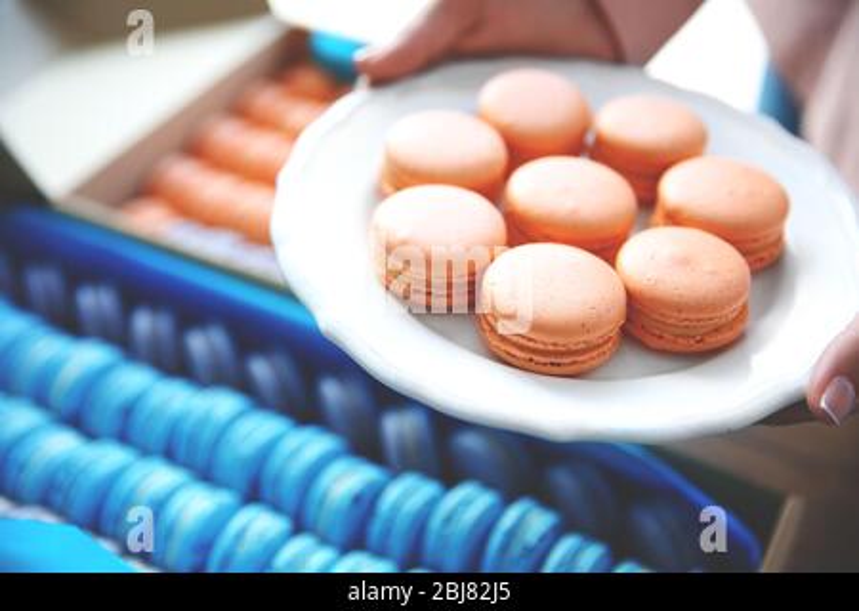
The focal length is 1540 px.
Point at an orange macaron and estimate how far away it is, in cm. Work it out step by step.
Pixel: (552, 310)
Opposite edges: (480, 296), (623, 321)
Apparent size = sqrt((623 - 480)**2 + (321 - 296)**2) = 145 px
Physical size ~ 4.7 cm
Depth = focal length * physical size / apparent size = 1540 * 4.7 / 145 = 49.9 cm
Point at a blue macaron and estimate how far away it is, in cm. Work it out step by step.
Pixel: (403, 518)
Opposite edges: (386, 556), (420, 476)
Apparent size = sqrt((420 - 386)**2 + (556 - 476)**2) = 87 px
Physical size ~ 3.4 cm
Depth = focal length * physical size / apparent size = 1540 * 3.4 / 87 = 60.2 cm
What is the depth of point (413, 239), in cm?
51.1
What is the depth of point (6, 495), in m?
0.622
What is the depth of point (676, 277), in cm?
51.2
